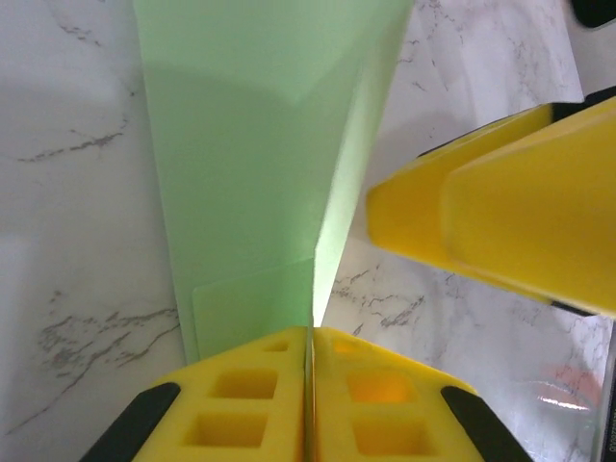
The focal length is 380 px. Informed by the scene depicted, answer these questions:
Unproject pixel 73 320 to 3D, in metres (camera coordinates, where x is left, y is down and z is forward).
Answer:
(0.043, 0.017, 0.069)

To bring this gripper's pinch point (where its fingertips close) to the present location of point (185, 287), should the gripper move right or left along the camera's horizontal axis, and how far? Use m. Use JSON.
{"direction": "left", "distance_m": 0.028}

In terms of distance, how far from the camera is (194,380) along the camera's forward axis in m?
0.07

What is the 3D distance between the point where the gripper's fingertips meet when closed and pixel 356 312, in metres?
0.03

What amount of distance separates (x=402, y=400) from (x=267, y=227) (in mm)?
54

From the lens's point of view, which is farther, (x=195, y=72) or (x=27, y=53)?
(x=195, y=72)

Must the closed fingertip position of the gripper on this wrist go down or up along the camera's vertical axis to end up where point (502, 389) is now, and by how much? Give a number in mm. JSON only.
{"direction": "down", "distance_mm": 51}

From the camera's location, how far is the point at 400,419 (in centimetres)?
5.6

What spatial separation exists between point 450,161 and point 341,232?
0.131 ft

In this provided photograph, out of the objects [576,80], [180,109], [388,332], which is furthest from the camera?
[576,80]

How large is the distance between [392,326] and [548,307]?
0.18m

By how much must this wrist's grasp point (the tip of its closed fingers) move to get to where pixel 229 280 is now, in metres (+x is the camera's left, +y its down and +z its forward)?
(0.020, -0.017, -0.005)

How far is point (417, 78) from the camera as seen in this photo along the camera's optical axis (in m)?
0.17

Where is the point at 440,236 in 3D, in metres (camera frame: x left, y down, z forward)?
(-0.035, 0.002, 0.098)

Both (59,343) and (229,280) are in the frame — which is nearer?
(59,343)

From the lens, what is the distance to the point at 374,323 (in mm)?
127

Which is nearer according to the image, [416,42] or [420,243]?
[420,243]

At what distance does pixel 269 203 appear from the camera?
10.2 cm

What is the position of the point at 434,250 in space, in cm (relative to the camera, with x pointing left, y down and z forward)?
(-3.3, 0.6, 9.7)

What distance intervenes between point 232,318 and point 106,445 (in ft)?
0.14

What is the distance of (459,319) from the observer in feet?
0.55

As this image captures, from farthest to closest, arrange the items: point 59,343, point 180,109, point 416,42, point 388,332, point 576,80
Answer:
point 576,80
point 416,42
point 388,332
point 180,109
point 59,343

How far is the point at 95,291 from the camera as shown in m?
0.07

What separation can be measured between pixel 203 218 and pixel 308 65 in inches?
2.55

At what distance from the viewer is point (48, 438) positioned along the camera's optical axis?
2.53 inches

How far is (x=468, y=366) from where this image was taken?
0.17 meters
